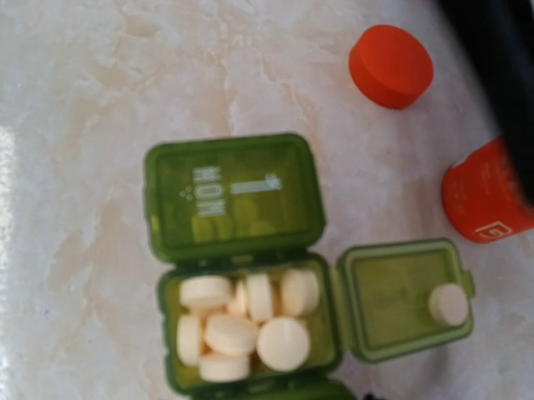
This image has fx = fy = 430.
To fit around the red cap, the fingers should spread 0.05 meters.
In this image, the depth of the pill box is roughly 0.09 meters.
Between the red cap and the red bottle, the more distant from the lens is the red cap.
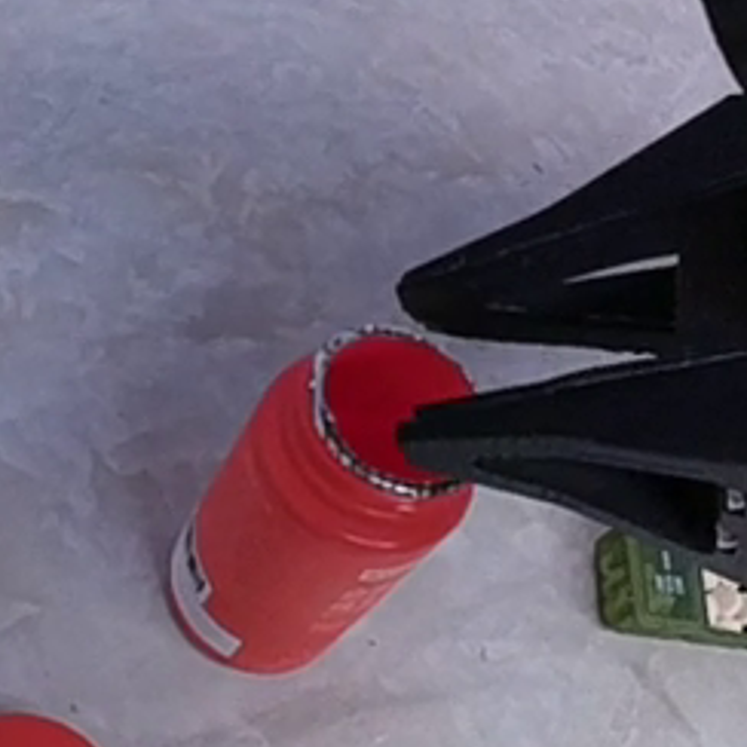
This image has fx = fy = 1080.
To fit around the red bottle, the fingers should spread 0.05 meters.
In this image, the depth of the red bottle is roughly 0.23 meters.
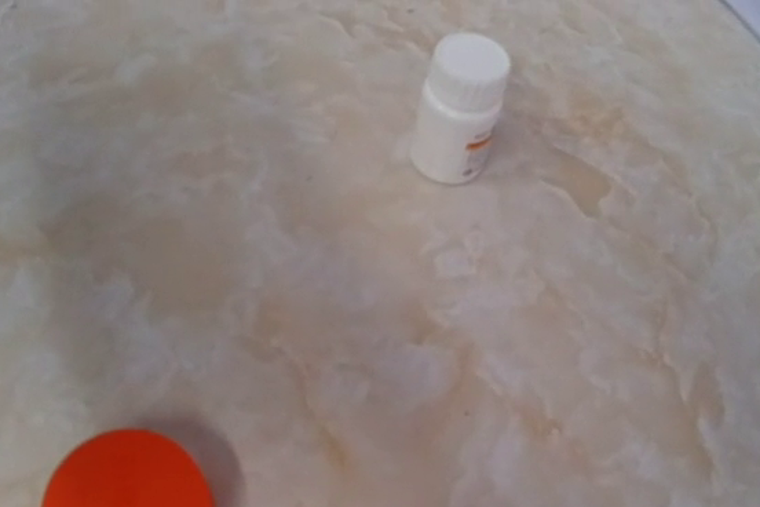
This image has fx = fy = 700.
To fit around the small white bottle, the fingers should spread 0.03 meters.
In this image, the depth of the small white bottle is roughly 0.26 meters.
